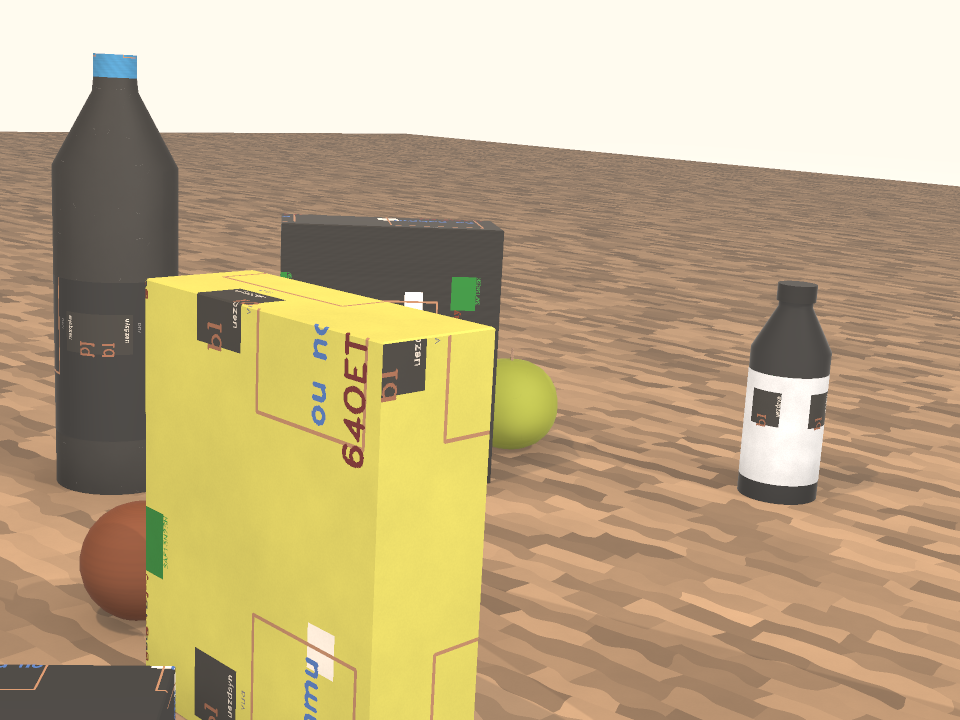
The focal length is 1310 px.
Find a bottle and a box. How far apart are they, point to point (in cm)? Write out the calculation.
Bottle: pixel (786, 402), depth ≈ 99.2 cm
Box: pixel (313, 500), depth ≈ 53.7 cm
Difference in the image plane ≈ 30.1 cm
Depth difference = 99.2 - 53.7 = 45.5 cm
Distance = √(difference in the image plane² + depth difference²) = √(30.1² + 45.5²) = 54.6 cm
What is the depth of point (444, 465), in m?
0.53
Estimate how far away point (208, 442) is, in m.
0.59
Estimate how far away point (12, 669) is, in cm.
52.6
